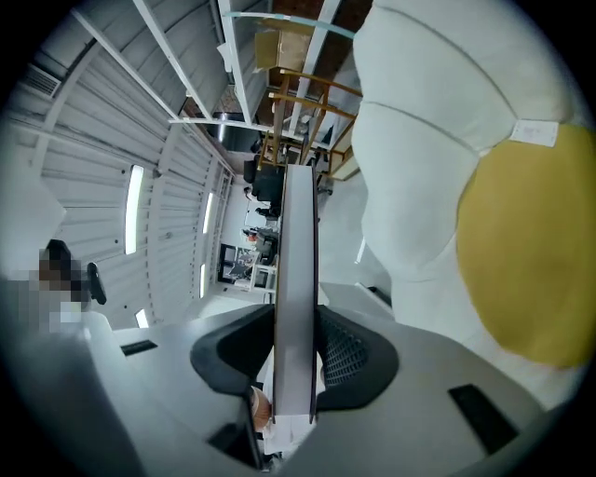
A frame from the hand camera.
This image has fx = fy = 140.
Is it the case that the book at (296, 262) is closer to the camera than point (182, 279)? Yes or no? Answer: yes
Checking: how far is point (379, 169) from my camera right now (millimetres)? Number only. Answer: 267
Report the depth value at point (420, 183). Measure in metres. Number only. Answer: 0.204
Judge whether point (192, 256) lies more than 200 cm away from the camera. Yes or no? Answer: yes
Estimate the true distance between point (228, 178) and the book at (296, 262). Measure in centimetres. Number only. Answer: 566.7
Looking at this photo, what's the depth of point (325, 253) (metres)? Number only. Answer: 1.368
